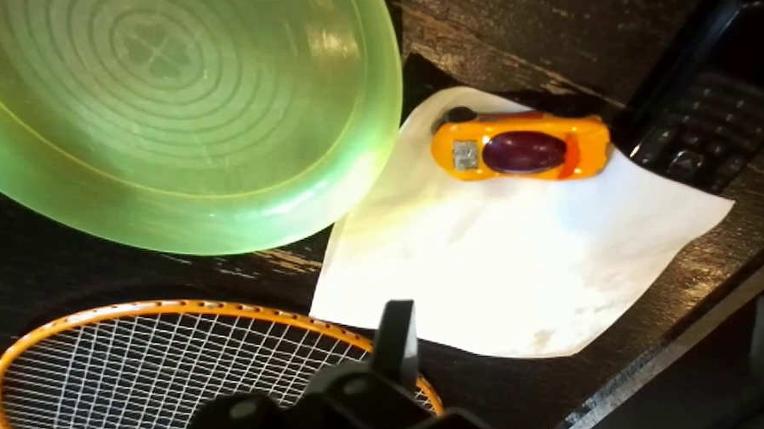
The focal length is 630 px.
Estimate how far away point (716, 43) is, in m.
0.229
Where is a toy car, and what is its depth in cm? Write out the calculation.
Pixel: (522, 147)
Endpoints: (432, 144), (609, 144)
Span in pixels = 609 - 432 = 177 px
Actual span: about 7.4 cm
Depth = focal length * actual span / span in pixels = 630 * 7.4 / 177 = 26.3 cm
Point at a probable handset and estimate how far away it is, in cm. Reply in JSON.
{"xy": [732, 92], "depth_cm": 24.2}
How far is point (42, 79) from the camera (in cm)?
25.2
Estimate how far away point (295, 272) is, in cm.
33.6
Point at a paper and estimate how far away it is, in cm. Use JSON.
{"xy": [507, 277], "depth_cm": 32.6}
